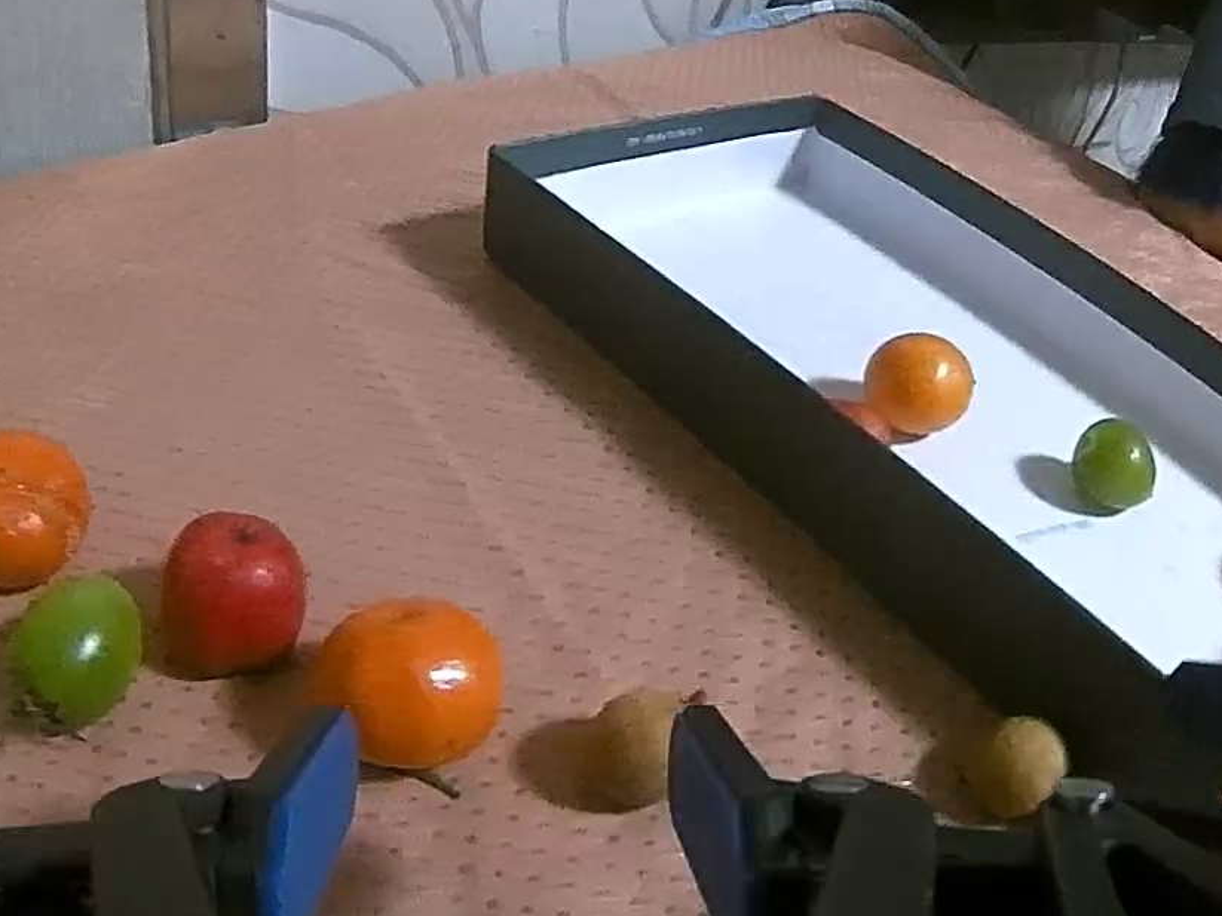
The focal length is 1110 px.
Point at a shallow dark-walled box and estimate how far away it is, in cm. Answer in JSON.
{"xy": [735, 254], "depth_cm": 41.4}
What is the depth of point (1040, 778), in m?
0.219
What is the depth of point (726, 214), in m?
0.441
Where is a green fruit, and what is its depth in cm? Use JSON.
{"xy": [74, 650], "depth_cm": 21.7}
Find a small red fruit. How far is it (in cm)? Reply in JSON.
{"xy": [232, 576], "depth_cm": 23.0}
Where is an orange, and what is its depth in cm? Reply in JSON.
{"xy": [413, 670], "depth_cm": 21.3}
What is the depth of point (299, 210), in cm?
41.4
